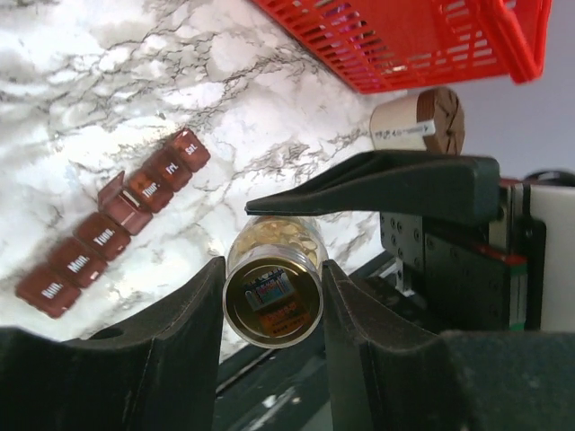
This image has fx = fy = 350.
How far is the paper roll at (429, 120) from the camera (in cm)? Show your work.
Actual span ≈ 14.5 cm
Opposite edges: (371, 120), (464, 120)
Span in pixels = 464 - 371 = 93 px
Distance from the camera = focal length · actual span / span in pixels = 350 · 14.5 / 93 = 54.6 cm
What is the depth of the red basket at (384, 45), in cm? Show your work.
Actual span ≈ 28.1 cm
Opposite edges: (306, 46), (544, 46)
Span in pixels = 544 - 306 = 238 px
Distance from the camera = focal length · actual span / span in pixels = 350 · 28.1 / 238 = 41.3 cm
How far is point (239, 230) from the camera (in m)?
0.414
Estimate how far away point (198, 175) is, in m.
0.377
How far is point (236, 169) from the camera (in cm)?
41.0
